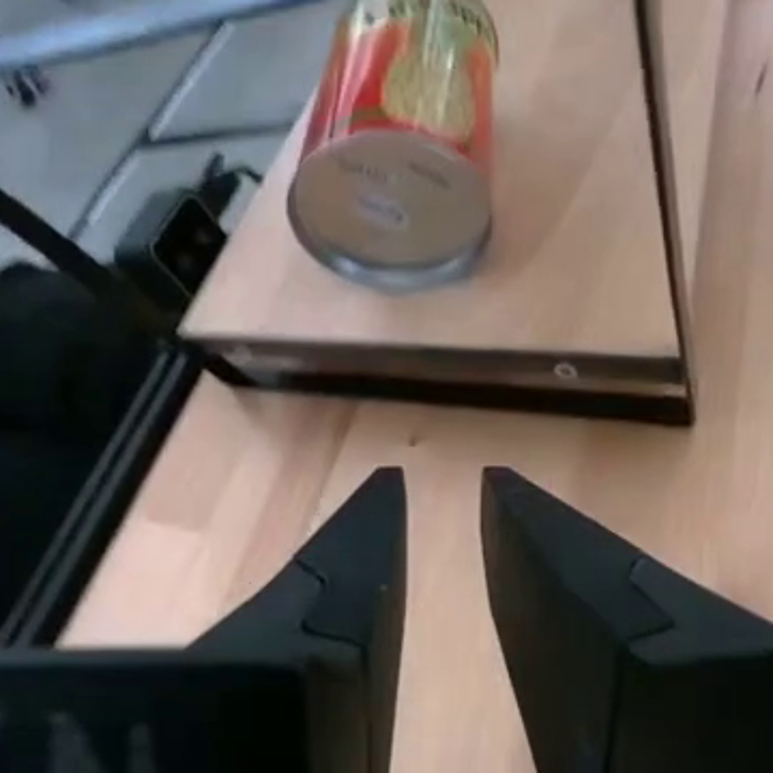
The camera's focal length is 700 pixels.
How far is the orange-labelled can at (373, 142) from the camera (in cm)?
23.6
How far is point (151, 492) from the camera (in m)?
0.31
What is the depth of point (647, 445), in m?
0.24
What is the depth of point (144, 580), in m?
0.28
